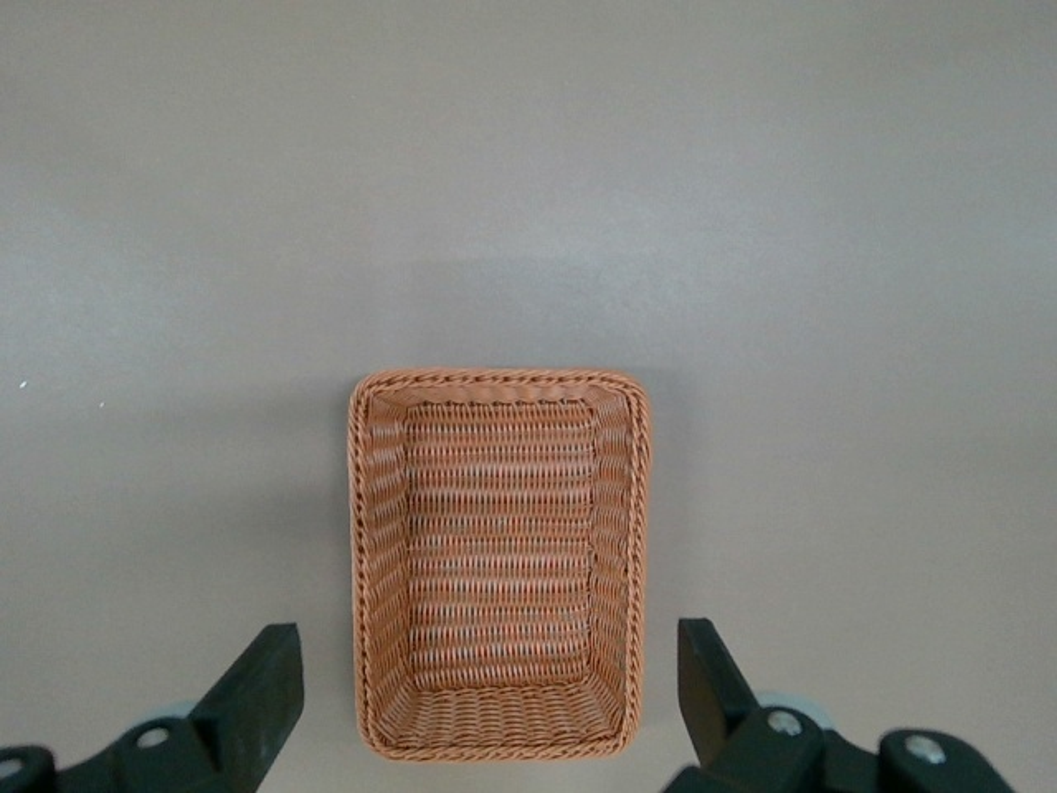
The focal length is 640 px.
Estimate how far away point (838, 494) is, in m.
0.587
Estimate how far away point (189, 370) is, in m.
0.556
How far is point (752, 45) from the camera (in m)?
0.535
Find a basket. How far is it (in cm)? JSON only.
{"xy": [497, 479], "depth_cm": 56.9}
